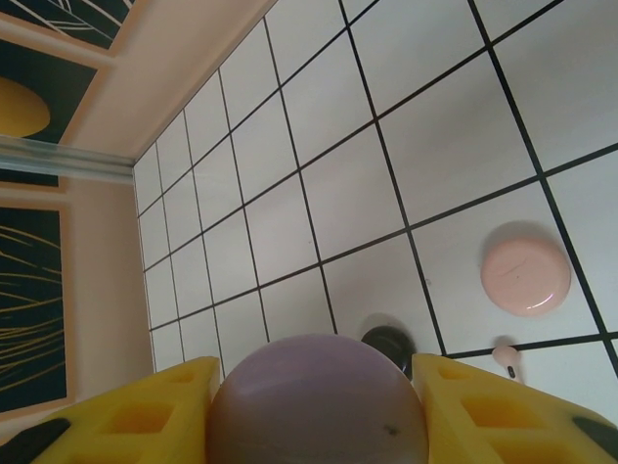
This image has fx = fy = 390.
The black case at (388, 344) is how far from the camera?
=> about 297 mm
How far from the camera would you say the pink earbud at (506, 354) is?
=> about 246 mm
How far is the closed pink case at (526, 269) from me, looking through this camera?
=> about 229 mm
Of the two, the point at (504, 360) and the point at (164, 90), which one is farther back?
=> the point at (164, 90)
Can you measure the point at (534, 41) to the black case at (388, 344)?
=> about 231 mm
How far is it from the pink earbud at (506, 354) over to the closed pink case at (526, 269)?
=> about 59 mm
